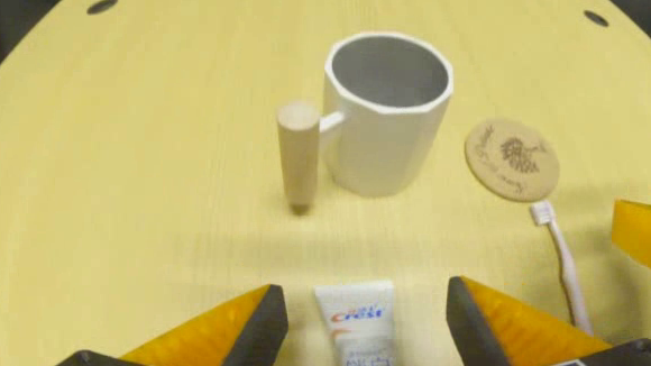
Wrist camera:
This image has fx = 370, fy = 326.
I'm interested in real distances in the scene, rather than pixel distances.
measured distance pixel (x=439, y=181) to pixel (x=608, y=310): 18.2 cm
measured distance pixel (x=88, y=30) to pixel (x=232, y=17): 22.8 cm
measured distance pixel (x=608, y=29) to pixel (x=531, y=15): 18.4 cm
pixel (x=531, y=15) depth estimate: 42.5 cm
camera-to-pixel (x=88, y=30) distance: 38.6 cm
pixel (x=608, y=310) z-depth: 19.0 cm
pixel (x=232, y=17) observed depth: 38.7 cm
